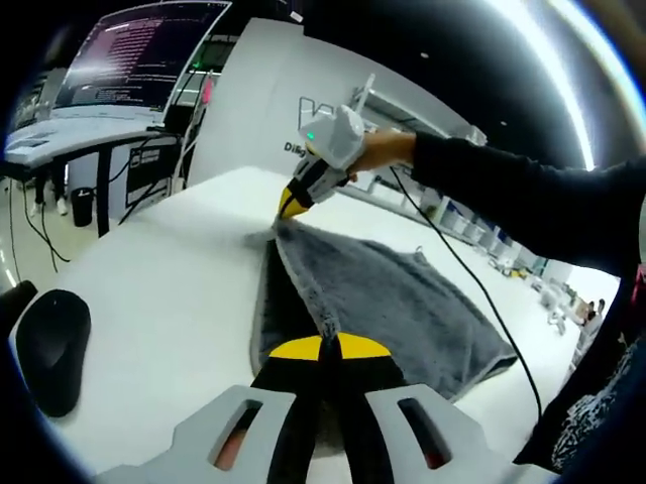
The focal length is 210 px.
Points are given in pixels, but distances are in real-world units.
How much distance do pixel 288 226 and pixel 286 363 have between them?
1.006 ft

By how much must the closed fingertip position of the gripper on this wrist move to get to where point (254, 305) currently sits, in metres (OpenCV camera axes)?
(-0.063, 0.008, 0.057)

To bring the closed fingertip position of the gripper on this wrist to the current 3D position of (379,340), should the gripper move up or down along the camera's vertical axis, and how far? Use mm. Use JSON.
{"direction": "down", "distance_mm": 42}

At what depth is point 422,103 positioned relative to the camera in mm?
2668

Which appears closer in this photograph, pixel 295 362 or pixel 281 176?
pixel 295 362

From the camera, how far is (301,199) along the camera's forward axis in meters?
0.34

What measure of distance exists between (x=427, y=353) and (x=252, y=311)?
178 mm

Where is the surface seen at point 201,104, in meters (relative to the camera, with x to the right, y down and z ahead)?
(-1.644, -1.799, 2.013)

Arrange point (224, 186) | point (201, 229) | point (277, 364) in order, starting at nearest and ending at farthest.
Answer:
1. point (277, 364)
2. point (201, 229)
3. point (224, 186)

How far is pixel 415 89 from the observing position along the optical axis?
2.55 m

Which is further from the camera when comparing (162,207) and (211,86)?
(211,86)

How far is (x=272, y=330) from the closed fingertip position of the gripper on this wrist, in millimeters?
56

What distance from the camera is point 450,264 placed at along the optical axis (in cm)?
60.6

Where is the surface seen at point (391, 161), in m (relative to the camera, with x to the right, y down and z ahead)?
(0.097, -0.120, 0.296)

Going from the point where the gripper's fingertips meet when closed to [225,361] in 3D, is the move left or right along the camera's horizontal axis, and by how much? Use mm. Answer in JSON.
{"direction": "left", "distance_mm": 66}

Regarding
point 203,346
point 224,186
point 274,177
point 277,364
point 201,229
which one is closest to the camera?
point 277,364

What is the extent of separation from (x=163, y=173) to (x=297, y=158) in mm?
1785

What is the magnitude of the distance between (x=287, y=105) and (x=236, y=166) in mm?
1088

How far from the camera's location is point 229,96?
2169 millimetres

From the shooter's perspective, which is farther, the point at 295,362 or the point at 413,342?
the point at 413,342

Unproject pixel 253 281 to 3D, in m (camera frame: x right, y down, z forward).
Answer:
(-0.076, 0.042, 0.212)

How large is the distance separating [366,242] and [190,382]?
1.254ft

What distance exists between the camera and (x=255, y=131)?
8.146 feet

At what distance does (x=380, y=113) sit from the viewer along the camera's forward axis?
2.58m

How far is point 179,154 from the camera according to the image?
2031 millimetres

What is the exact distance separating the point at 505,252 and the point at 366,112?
13.774 ft

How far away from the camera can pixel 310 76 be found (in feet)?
7.55
